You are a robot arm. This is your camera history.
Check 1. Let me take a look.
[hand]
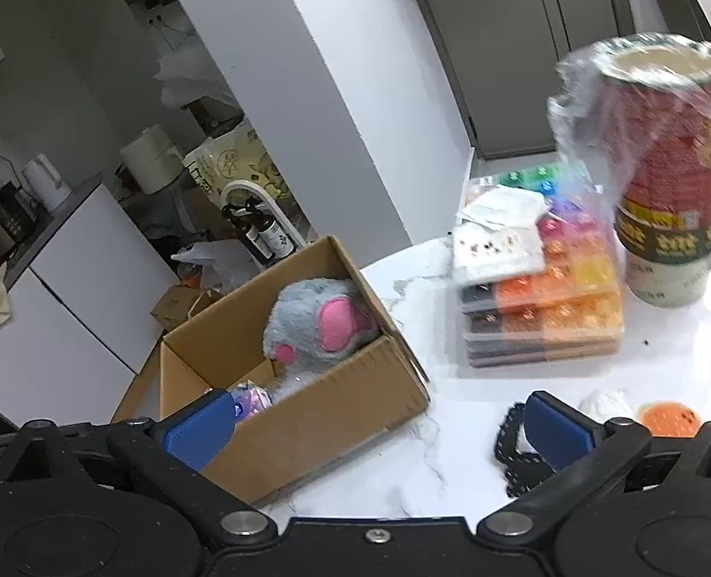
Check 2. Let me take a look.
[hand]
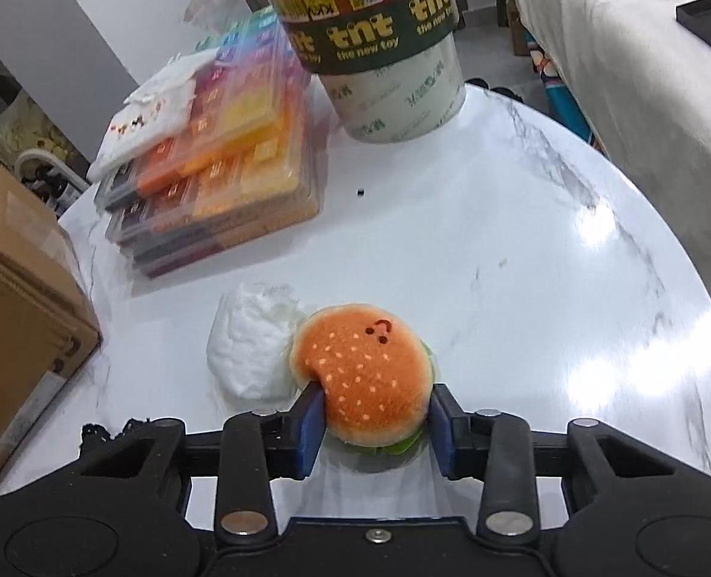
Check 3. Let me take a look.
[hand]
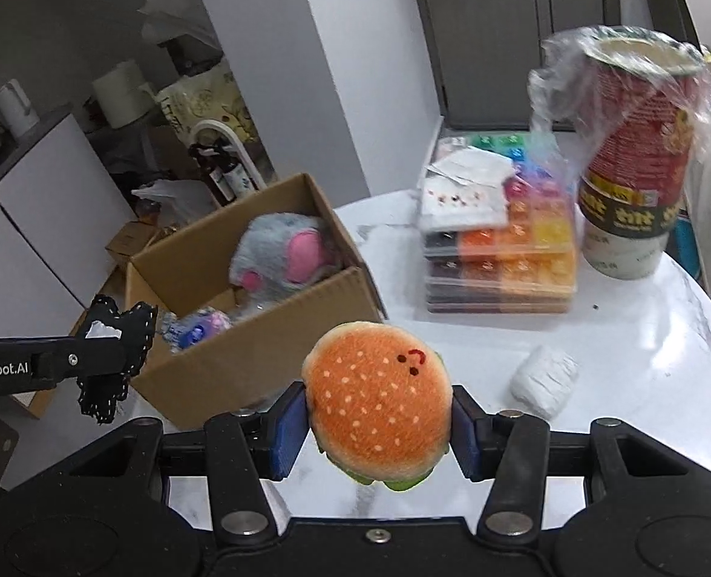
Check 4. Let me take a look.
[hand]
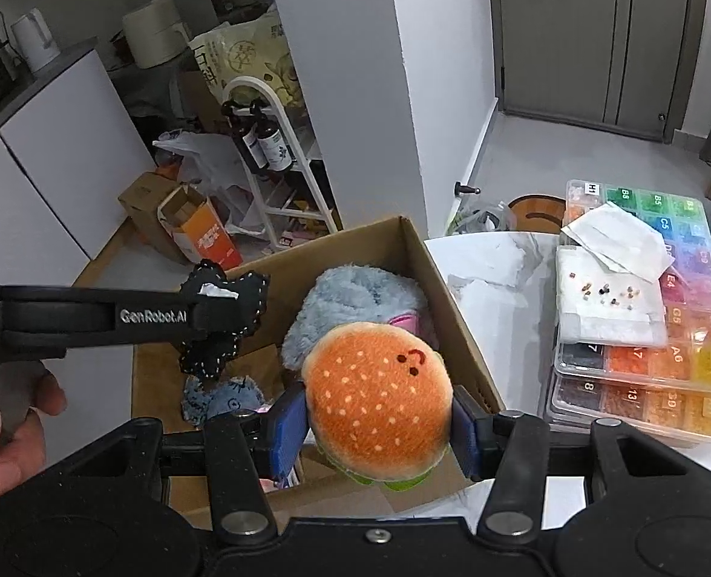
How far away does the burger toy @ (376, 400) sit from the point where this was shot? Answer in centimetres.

Approx. 12 cm

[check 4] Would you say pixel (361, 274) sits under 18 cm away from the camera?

No

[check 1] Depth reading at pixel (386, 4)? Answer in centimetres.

Approx. 119 cm

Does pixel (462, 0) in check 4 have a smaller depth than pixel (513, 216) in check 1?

No

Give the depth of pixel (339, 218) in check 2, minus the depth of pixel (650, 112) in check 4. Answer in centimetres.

-115 cm

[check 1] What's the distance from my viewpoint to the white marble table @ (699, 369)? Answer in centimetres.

Approx. 27 cm

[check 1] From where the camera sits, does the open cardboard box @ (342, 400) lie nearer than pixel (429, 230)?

Yes

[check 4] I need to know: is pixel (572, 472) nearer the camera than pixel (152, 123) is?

Yes

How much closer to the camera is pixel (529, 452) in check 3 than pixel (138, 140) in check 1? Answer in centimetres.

161 cm

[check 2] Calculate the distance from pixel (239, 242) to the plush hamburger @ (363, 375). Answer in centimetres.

Approx. 15 cm

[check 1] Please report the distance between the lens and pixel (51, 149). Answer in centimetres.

Approx. 177 cm

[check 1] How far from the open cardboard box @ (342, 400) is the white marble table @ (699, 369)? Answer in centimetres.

Approx. 27 cm

